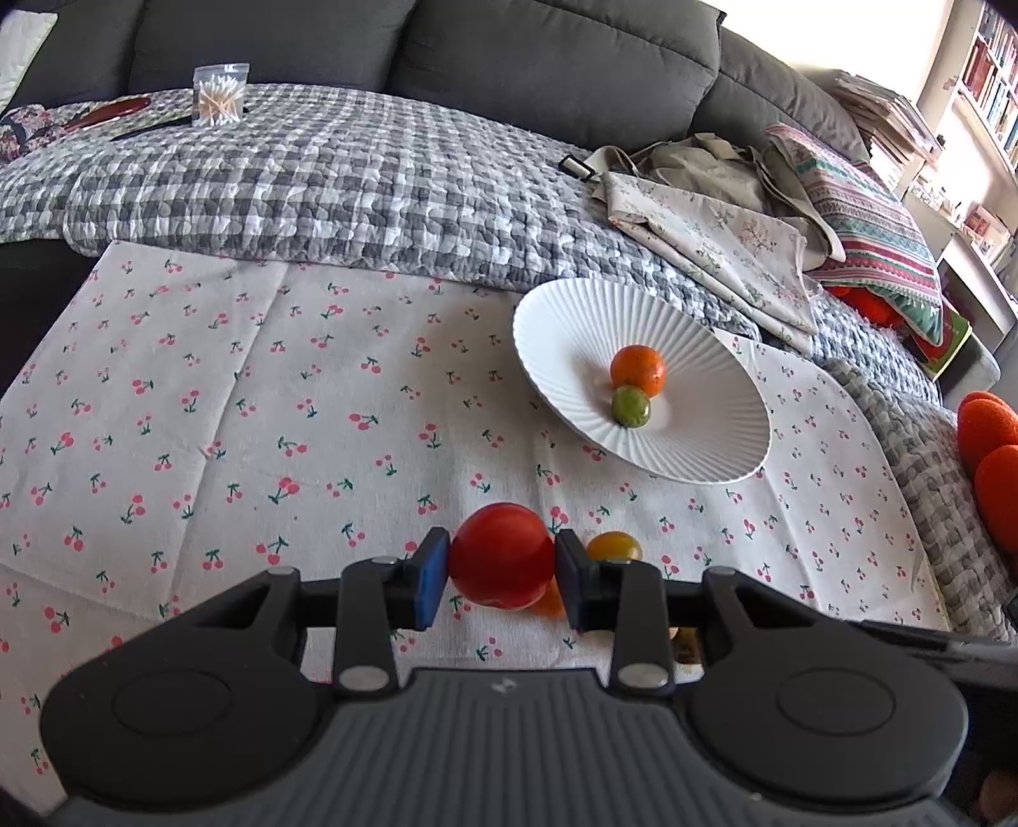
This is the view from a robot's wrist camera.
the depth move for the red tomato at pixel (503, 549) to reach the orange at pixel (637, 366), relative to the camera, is farther
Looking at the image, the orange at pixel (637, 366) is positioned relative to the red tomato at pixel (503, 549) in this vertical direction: up.
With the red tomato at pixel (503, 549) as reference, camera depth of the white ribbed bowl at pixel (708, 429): farther.
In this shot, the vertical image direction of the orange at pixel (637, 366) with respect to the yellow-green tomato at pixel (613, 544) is up.
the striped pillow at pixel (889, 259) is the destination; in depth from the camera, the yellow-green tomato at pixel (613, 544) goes farther
